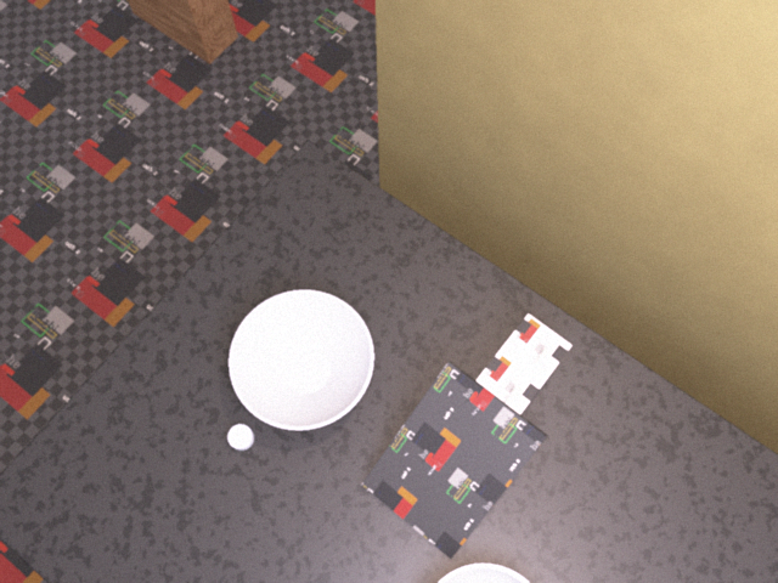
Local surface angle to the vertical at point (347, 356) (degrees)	46 deg
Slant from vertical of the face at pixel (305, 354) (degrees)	89 deg
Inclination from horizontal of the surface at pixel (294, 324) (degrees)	45 deg
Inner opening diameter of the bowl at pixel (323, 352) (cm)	15.7cm
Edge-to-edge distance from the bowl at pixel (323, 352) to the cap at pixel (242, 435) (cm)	3.5cm
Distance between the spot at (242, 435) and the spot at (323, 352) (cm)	13.6cm
